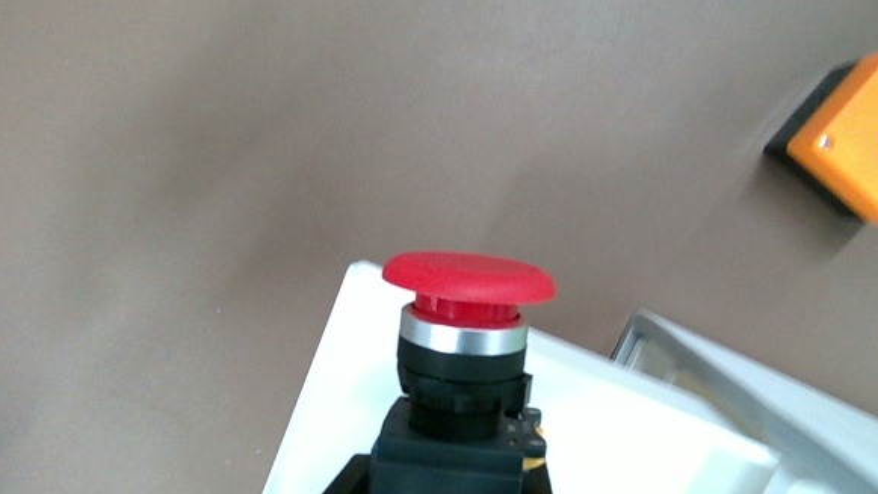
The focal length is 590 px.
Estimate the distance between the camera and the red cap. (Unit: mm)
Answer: 123
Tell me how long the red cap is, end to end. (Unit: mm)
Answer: 35
